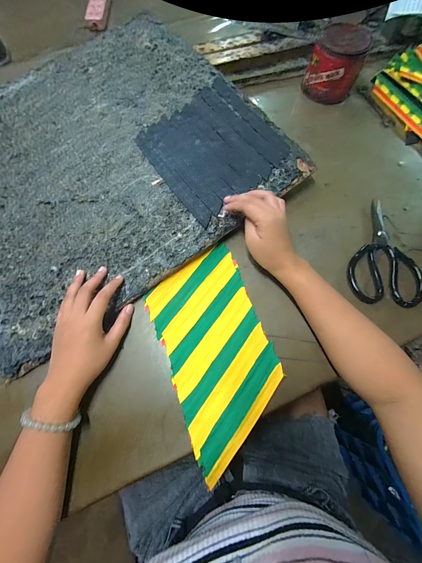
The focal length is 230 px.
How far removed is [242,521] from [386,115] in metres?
0.727

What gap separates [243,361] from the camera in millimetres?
324

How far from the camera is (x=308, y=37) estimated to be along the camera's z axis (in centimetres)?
51.3

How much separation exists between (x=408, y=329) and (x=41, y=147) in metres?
0.683

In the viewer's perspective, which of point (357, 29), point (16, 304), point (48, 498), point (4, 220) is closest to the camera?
point (48, 498)

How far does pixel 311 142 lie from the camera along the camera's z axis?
46.9 centimetres

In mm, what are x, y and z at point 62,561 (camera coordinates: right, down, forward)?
(-527, 996, 820)

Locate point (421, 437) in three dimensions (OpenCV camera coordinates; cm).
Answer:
(20.0, 14.8, 21.9)

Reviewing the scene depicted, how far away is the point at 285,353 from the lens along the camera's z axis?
0.327 m

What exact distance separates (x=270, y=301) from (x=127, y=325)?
21.4cm

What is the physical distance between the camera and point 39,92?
45.6cm

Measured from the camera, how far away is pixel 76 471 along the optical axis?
11.27 inches

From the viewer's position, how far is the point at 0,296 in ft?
1.119

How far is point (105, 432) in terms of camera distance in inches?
11.82

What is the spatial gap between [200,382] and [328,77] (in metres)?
0.620

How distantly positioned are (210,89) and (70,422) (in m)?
0.576

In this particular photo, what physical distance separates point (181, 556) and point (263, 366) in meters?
0.201

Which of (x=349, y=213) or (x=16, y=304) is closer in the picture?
(x=16, y=304)

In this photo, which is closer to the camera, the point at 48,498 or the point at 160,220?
the point at 48,498

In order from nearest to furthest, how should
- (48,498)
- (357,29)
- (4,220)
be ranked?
(48,498) → (4,220) → (357,29)

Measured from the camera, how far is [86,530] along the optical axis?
2.877ft

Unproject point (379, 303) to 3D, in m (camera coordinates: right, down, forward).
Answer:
(0.260, 0.034, 0.356)

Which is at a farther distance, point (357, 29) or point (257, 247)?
point (357, 29)
